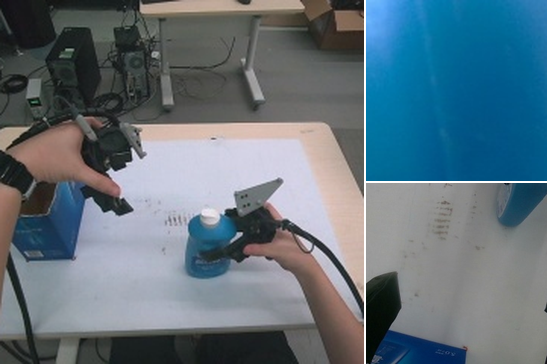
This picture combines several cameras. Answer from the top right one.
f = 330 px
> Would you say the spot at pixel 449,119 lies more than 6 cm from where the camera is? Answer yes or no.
No.
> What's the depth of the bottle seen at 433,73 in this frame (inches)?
About 1.8 in from the camera.
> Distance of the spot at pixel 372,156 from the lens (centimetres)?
That's 4.7 cm.
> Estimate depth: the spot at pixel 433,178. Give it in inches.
The spot at pixel 433,178 sits about 1.9 in away.
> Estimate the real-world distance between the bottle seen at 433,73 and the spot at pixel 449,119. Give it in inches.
It's about 0.3 in.
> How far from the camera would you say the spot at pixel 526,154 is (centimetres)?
It's 5.2 cm away.
